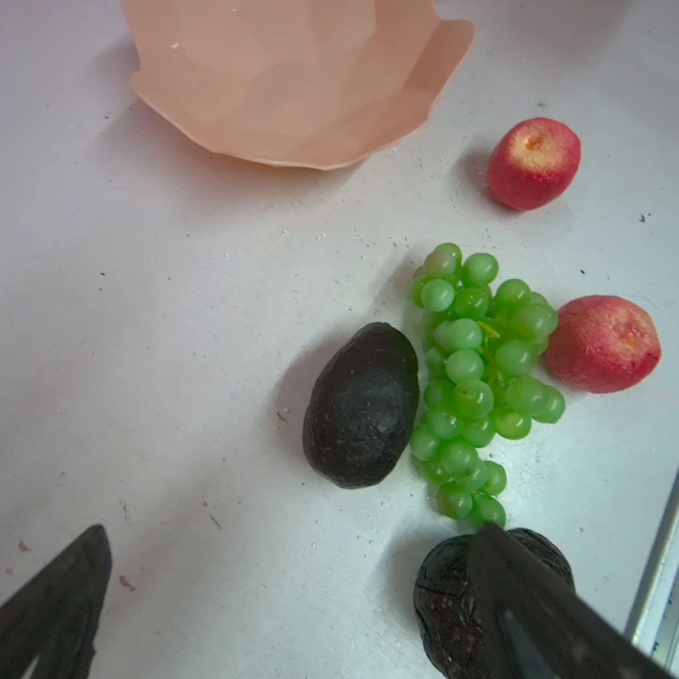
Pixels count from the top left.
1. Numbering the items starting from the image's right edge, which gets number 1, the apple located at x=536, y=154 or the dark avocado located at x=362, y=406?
the apple
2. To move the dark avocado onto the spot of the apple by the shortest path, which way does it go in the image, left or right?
right
